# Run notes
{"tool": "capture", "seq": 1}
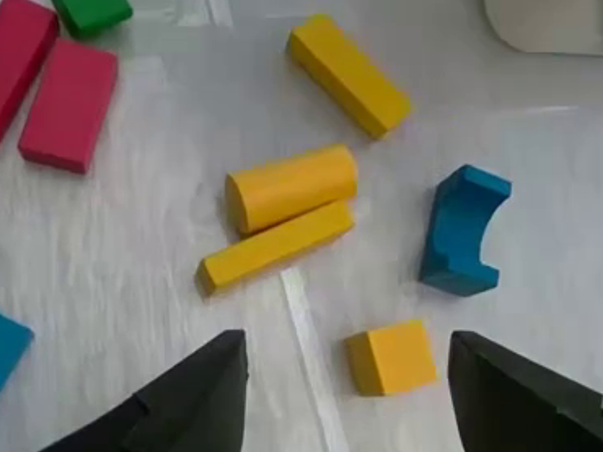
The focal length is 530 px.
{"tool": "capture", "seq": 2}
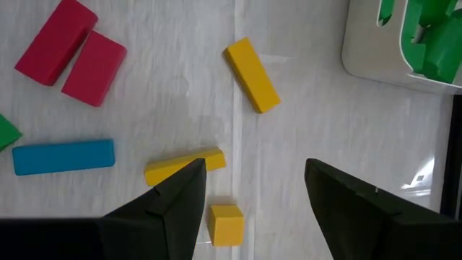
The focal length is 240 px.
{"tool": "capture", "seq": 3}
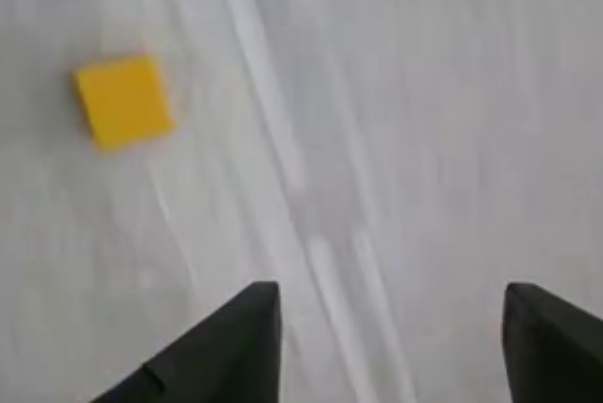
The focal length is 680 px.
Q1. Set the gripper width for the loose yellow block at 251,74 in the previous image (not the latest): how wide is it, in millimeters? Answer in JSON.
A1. {"answer_mm": 29}

